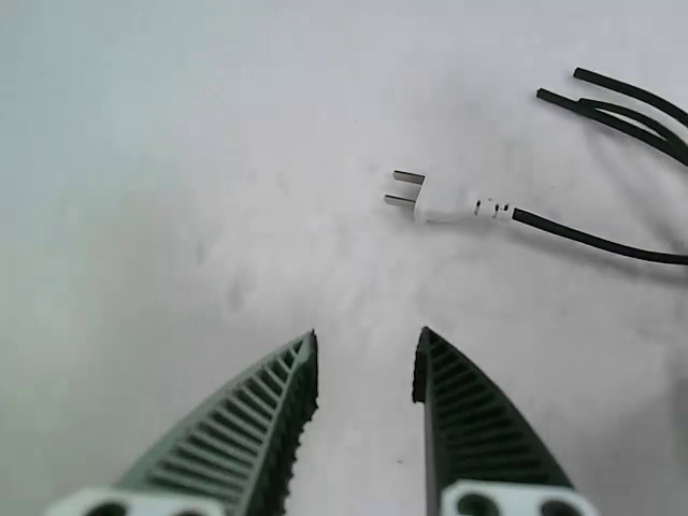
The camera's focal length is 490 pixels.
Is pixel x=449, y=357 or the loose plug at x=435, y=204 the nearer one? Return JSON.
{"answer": "pixel x=449, y=357"}
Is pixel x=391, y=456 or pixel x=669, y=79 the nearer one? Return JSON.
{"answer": "pixel x=391, y=456"}
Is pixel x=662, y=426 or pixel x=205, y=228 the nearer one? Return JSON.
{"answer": "pixel x=662, y=426"}
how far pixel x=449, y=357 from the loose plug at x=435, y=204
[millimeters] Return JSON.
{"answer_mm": 74}
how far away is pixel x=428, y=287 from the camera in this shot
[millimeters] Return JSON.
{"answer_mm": 178}
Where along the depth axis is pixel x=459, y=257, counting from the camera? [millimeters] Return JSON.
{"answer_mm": 181}
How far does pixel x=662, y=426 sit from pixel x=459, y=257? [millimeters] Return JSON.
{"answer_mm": 83}
